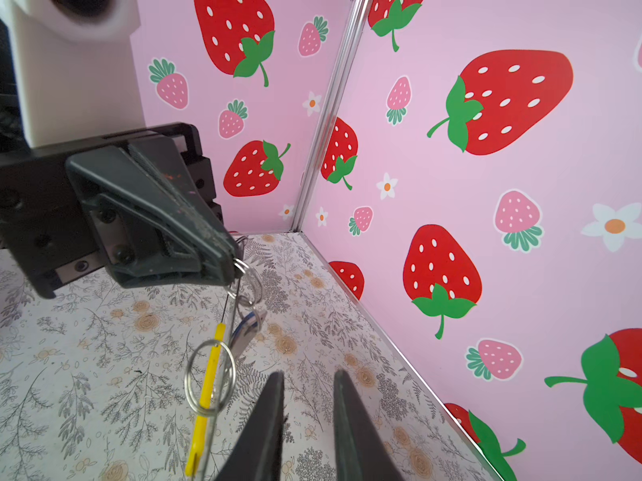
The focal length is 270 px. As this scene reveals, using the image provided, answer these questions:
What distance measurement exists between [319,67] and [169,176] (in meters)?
0.75

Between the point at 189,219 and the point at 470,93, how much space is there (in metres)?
0.60

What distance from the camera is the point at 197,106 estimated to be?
24.50 inches

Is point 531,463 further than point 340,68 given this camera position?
No

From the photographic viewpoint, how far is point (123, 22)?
0.11 meters

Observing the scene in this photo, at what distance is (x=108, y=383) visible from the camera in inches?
15.48

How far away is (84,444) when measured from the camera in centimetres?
33.4

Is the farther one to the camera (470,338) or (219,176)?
(219,176)

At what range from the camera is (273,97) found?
0.71 m

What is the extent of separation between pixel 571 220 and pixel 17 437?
799mm

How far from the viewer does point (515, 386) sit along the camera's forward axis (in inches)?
19.31

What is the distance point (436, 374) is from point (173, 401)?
515 mm

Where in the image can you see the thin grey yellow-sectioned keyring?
[201,420]

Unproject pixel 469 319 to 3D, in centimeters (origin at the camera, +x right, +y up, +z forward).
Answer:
(28.9, -14.4, 54.6)

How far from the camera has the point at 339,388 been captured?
0.08 m

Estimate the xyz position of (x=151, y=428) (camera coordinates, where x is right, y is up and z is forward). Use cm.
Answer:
(-23.8, -24.6, 37.0)

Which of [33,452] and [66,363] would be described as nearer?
[33,452]

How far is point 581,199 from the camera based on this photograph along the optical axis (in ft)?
1.36
